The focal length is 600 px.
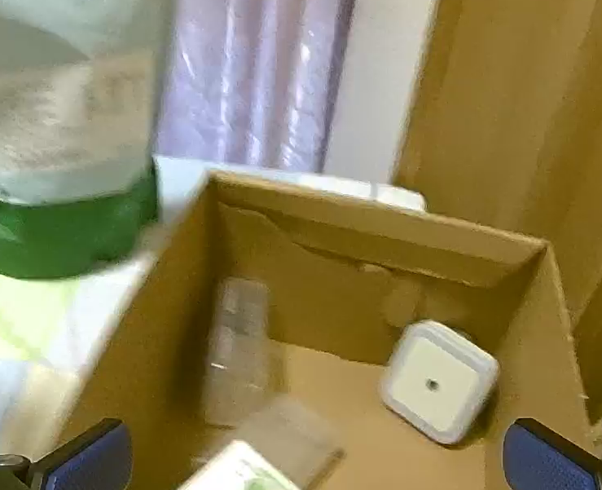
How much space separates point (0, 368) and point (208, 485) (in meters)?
0.194

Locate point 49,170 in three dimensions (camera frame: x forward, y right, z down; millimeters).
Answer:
(409, -178, -54)

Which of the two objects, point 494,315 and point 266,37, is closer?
point 494,315

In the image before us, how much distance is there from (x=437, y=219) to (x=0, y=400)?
0.299 metres

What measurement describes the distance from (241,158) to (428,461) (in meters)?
1.291

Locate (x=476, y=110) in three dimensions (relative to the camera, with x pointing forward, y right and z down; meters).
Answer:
(0.583, 0.173, -0.135)

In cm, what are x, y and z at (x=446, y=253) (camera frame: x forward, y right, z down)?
(37.2, 9.0, 0.5)

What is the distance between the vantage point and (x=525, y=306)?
0.370 metres

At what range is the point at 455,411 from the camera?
0.372 meters

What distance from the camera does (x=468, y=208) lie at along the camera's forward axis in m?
0.653

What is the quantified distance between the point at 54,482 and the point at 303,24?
137.7cm

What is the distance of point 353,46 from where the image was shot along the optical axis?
1190 millimetres

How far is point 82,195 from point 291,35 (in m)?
1.055

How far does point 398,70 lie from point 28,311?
467 millimetres

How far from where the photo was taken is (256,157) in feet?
5.193

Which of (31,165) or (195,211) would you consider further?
(31,165)

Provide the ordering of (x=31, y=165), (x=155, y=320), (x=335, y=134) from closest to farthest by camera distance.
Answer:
1. (x=155, y=320)
2. (x=31, y=165)
3. (x=335, y=134)

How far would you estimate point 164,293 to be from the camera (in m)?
0.318

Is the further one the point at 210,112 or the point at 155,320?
the point at 210,112

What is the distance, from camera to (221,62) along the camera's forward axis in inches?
56.35

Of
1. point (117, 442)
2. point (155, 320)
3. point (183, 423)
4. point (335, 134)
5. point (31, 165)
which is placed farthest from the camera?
point (335, 134)

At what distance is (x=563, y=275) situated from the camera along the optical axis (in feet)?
2.369

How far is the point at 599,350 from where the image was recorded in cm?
81.8
